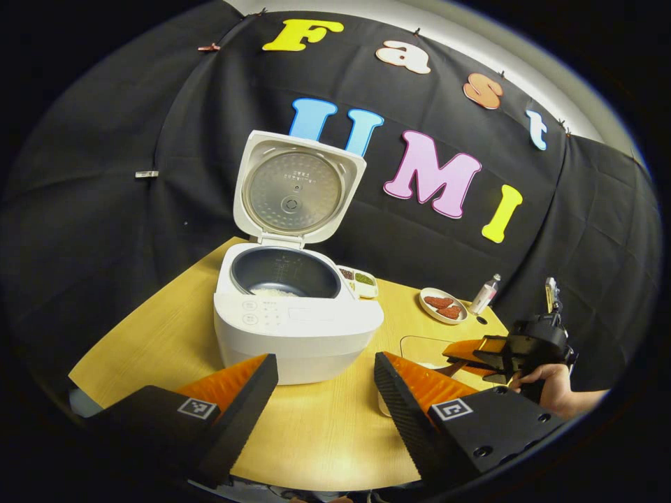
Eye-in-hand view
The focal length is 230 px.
The surface at column 191, row 214 is at a depth of 76.6 centimeters.
The actual distance between the surface at column 286, row 100 and the dark inner pot at column 286, row 272 is close to 71.4 centimeters.
Depth-wise, of the surface at column 235, row 353 and the small bottle at column 486, row 294, the nearer is the surface at column 235, row 353.
The surface at column 340, row 87 is more remote from the camera than the wooden bench at column 155, row 342 by 34.8 centimeters.
Along the camera's viewing axis, the white rice cooker at column 297, row 325 is 23.2 centimeters out.
In this photo, of the surface at column 368, row 112 and the dark inner pot at column 286, row 272, the one closer to the camera is the dark inner pot at column 286, row 272.
From where the picture was taken, the surface at column 314, row 269 is about 48.0 centimeters away.
From the viewpoint of this photo, the surface at column 286, row 100 is 63.8 centimeters away.
